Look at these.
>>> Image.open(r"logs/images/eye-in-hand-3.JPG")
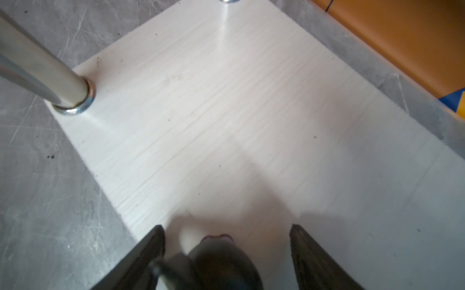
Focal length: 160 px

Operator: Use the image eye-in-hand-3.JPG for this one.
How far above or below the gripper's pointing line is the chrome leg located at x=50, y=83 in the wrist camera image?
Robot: 0.073 m up.
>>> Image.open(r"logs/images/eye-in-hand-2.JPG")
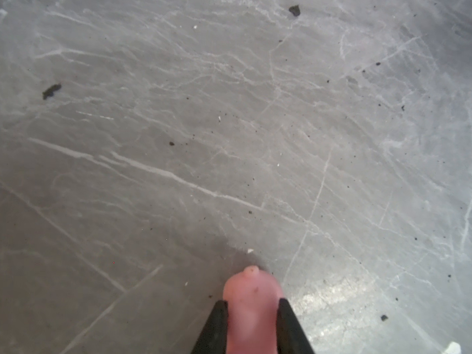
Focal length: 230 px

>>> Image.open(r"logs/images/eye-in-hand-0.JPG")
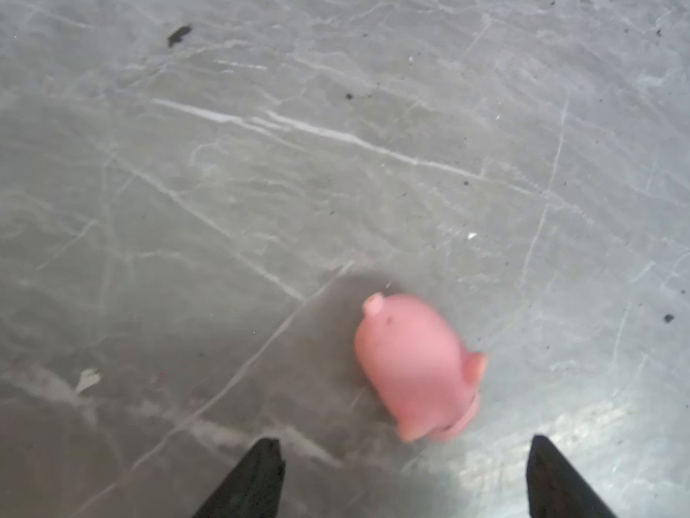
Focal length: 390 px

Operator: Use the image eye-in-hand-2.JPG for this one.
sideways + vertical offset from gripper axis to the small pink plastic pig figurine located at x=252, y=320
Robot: Approximately 0.001 m to the right and 0.005 m down.
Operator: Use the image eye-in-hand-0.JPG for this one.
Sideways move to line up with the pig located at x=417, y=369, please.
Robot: About 0.005 m to the right, I think.
